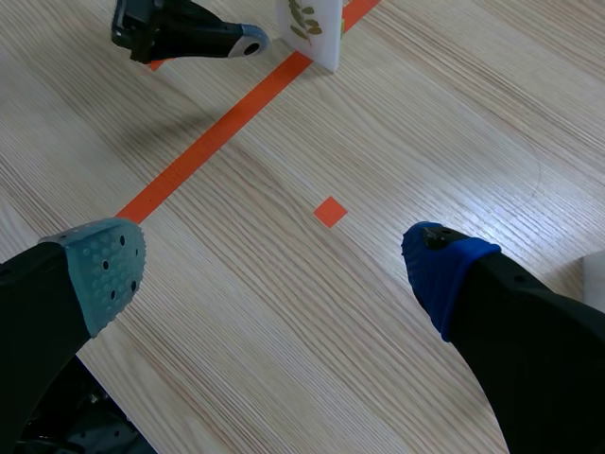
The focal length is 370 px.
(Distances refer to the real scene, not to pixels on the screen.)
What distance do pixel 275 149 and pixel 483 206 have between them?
0.579 feet

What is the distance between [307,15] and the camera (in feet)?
0.94

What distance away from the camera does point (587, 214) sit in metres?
0.29

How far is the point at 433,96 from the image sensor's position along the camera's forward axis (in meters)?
0.32

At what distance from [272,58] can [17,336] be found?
0.32 meters

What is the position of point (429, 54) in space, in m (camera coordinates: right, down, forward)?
(0.111, -0.156, 0.334)

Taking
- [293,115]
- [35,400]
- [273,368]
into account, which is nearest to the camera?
[35,400]

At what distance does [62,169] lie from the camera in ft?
1.02

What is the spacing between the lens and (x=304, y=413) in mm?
260

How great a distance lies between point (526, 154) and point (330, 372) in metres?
0.24

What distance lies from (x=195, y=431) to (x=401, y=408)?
147 mm

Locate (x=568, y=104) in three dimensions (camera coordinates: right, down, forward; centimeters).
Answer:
(22.7, -10.5, 31.8)

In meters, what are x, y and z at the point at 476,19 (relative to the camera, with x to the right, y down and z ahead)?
(0.158, -0.193, 0.342)

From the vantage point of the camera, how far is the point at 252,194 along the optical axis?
0.995ft

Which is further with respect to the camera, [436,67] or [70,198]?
[436,67]

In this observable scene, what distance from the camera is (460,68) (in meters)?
0.33

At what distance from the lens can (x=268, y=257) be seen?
290mm

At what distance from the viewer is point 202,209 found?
30.1 cm

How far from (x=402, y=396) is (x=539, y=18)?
359mm

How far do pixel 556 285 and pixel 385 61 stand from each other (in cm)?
23.5

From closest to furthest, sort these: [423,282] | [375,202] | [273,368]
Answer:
[423,282] → [273,368] → [375,202]

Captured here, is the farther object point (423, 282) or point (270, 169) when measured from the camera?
point (270, 169)
